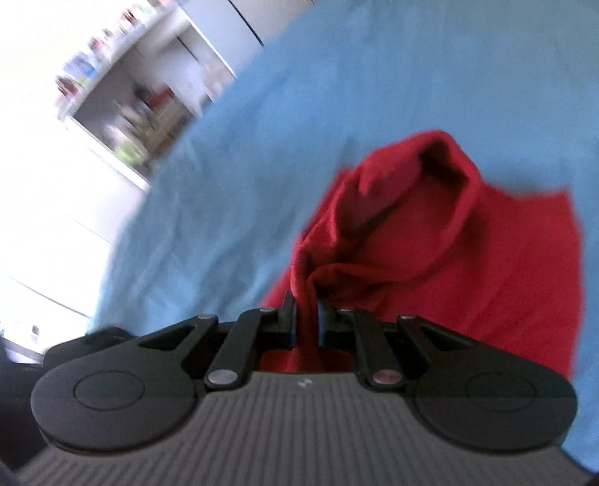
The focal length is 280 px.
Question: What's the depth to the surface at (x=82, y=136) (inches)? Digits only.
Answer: 28.4

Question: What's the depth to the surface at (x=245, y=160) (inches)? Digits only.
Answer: 15.2

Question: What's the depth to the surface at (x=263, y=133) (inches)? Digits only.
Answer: 15.7

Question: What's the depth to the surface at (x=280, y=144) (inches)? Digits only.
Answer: 14.5

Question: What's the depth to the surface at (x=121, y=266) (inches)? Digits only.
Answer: 16.1

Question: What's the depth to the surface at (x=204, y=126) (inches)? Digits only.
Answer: 19.1

